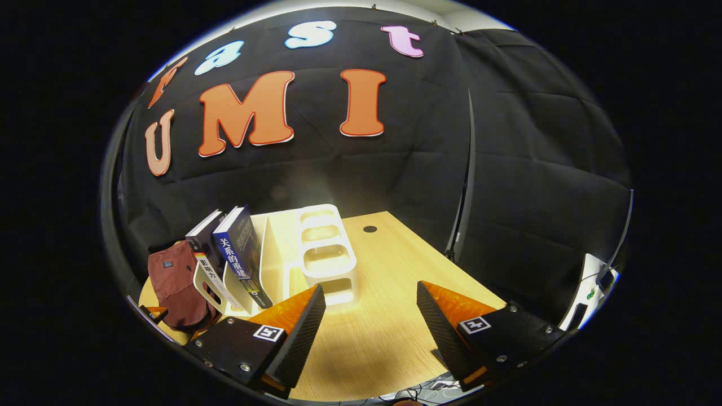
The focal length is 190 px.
- Going by depth from the camera, is the spot at (386, 82) the nearer one relative to the spot at (465, 250)?
A) No
B) Yes
- B
- The spot at (386, 82) and the spot at (277, 154): distance?
A) 19 inches
B) 37 inches
C) 9 inches
- A
- The spot at (296, 78) is how far from the camera?
A) 5 inches
B) 28 inches
C) 9 inches
D) 16 inches
- D
- How far do you reckon the spot at (289, 146) is from the spot at (274, 164)?
A) 3 inches
B) 7 inches
- A
- How much distance lies between the spot at (465, 250) and the spot at (296, 78), point to point?
A) 44 inches
B) 18 inches
C) 28 inches
- A
- Looking at this photo, what's the depth of the spot at (274, 164)?
A) 81 inches
B) 21 inches
C) 41 inches
- B
